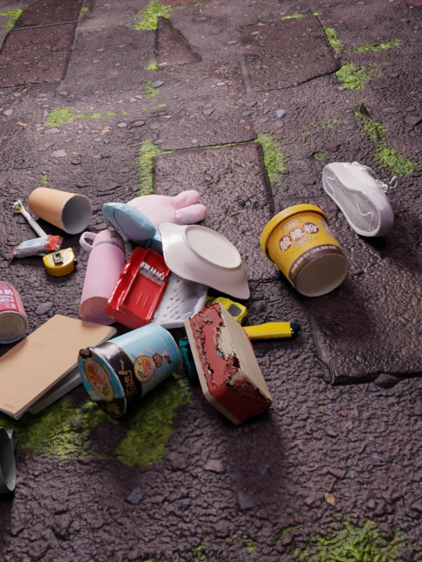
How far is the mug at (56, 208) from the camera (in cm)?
141.5
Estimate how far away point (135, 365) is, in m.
0.97
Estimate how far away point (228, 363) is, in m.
0.96
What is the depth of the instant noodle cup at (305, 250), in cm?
116.3
